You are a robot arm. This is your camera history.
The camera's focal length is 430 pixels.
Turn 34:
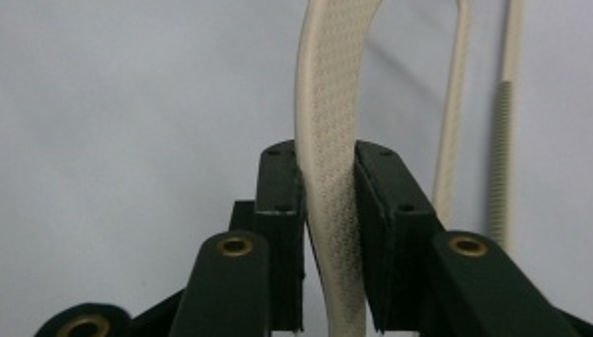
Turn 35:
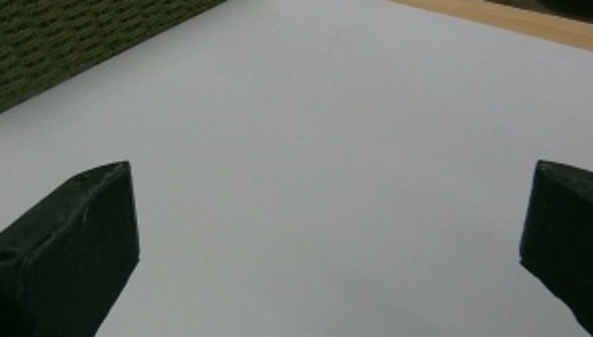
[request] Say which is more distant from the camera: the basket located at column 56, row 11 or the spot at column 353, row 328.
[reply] basket located at column 56, row 11
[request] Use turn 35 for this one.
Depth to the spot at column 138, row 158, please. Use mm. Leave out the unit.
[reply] 329
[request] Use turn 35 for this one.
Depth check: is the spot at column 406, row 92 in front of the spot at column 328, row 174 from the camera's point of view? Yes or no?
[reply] No
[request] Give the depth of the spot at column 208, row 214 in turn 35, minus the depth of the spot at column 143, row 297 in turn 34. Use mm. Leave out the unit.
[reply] 145
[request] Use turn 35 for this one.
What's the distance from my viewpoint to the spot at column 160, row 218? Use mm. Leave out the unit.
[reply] 283
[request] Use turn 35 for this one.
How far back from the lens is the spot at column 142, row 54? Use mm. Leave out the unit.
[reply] 444
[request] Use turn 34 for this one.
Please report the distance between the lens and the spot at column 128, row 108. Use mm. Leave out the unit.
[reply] 170
